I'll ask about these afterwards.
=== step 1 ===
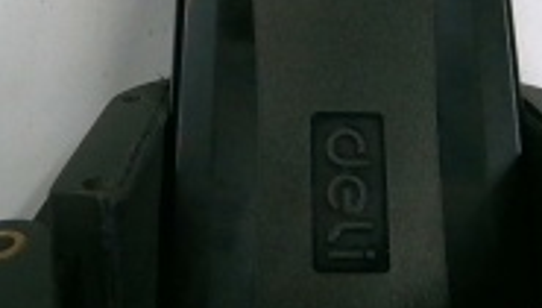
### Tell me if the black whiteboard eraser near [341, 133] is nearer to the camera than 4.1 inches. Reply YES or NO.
YES.

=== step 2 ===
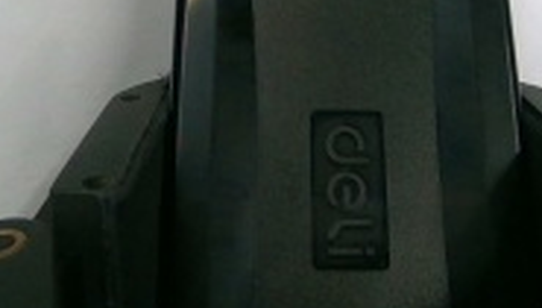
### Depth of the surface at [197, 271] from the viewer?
3.0 inches.

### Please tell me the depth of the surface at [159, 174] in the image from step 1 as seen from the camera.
3.2 inches.

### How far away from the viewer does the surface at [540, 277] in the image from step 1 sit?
3.1 inches.

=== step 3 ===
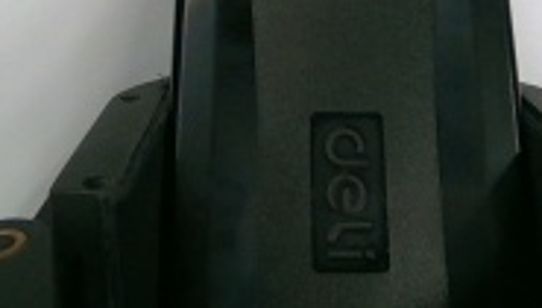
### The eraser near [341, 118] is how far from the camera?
3.1 inches.

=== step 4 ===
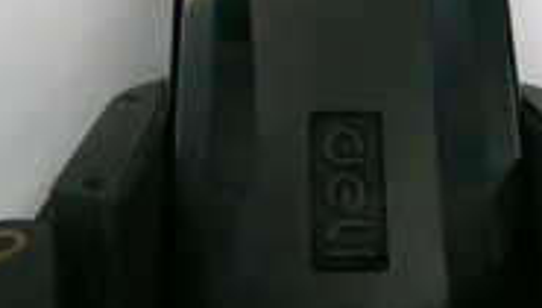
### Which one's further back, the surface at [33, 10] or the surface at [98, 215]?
The surface at [33, 10].

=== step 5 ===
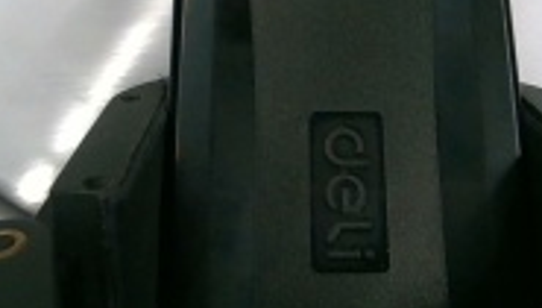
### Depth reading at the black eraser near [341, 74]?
3.2 inches.

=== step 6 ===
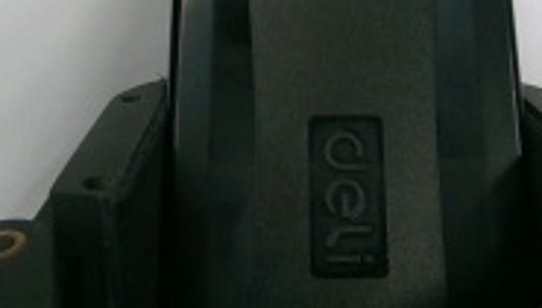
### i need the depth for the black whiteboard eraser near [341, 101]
3.1 inches.

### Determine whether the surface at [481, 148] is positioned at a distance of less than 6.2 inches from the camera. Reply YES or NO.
YES.

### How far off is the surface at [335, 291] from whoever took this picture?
3.0 inches.

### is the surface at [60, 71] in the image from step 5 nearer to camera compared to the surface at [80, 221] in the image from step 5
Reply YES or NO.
NO.

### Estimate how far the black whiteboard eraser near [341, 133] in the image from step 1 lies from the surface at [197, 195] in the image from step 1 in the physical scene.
0.8 inches.

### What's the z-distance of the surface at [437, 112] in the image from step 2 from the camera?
3.2 inches.

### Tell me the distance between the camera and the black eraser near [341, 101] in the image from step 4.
3.1 inches.

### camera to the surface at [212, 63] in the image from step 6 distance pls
3.2 inches.

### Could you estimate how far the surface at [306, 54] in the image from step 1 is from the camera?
3.2 inches.

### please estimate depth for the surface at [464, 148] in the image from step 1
3.1 inches.

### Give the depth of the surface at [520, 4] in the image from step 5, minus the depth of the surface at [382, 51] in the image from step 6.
2.3 inches.

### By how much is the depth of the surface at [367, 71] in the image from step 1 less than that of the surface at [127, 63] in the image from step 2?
1.8 inches.

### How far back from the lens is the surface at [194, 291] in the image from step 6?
3.0 inches.

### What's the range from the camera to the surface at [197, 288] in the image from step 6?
3.0 inches.

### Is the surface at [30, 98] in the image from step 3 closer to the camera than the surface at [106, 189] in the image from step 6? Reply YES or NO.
NO.

